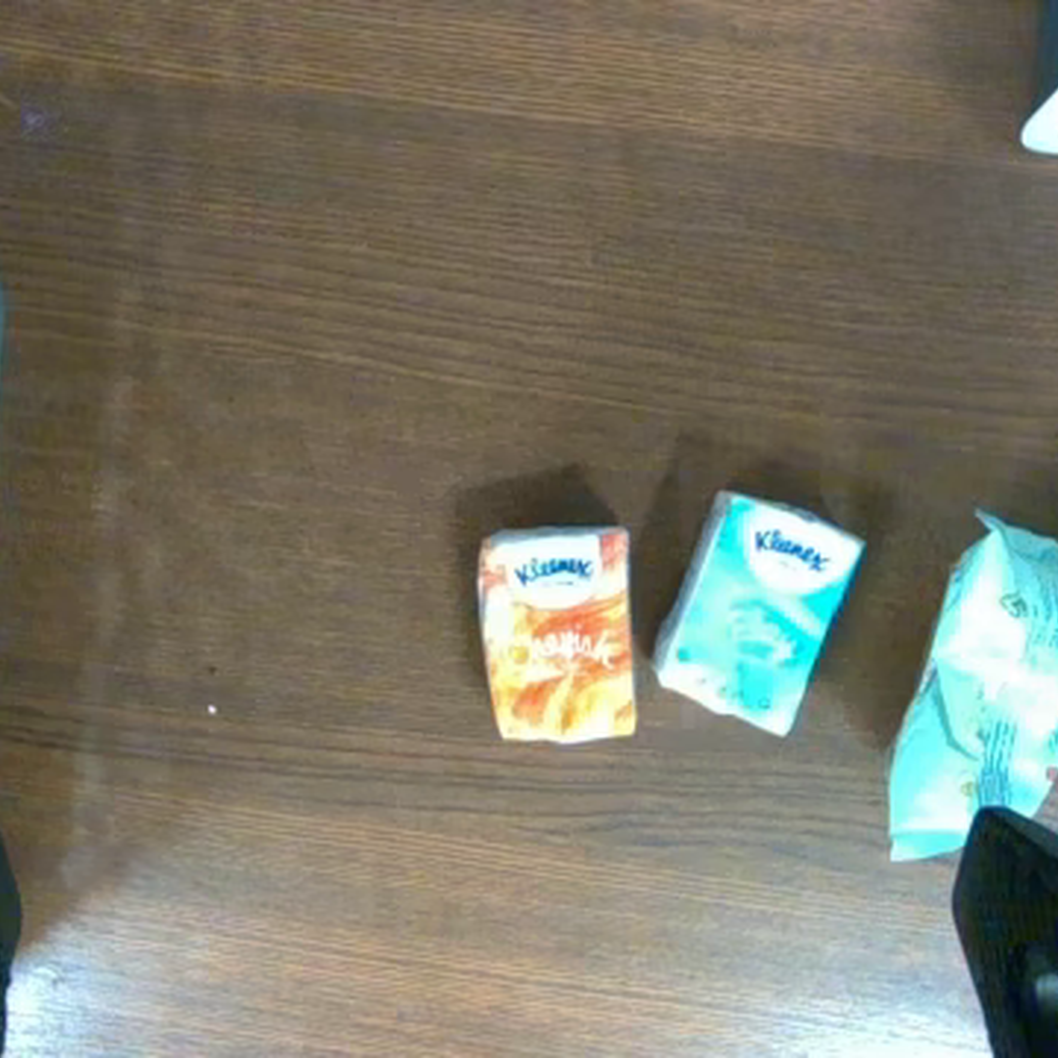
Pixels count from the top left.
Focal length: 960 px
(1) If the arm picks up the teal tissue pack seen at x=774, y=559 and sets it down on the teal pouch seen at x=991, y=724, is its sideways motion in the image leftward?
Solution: no
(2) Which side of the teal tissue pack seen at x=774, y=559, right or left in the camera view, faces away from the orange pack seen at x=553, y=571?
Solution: right
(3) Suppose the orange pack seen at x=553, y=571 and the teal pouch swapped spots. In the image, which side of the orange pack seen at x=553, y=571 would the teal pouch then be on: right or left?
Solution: left
